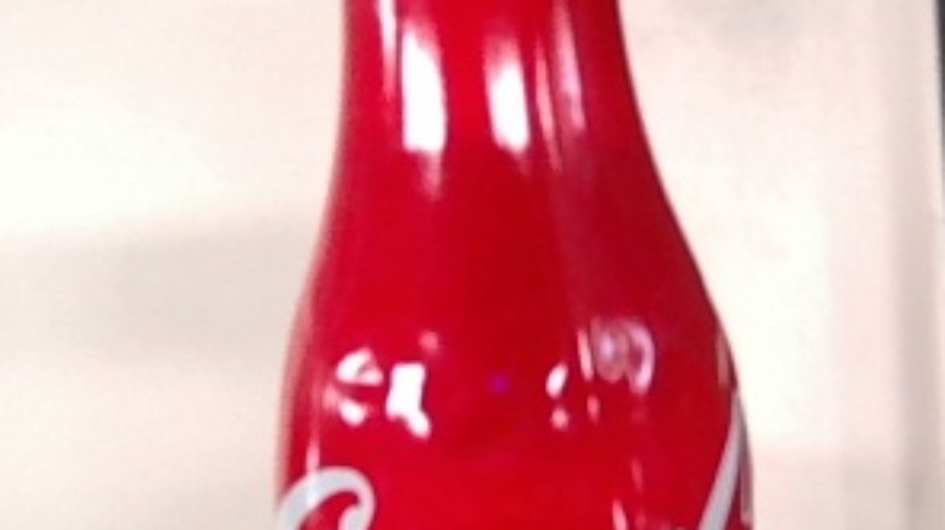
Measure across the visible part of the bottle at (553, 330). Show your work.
Physical size ≈ 4.0 cm
Edge pixels: (295, 330), (719, 330)
Apparent size = 719 - 295 = 424 px
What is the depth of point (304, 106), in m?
0.286
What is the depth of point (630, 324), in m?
0.109
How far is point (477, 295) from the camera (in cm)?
10.6
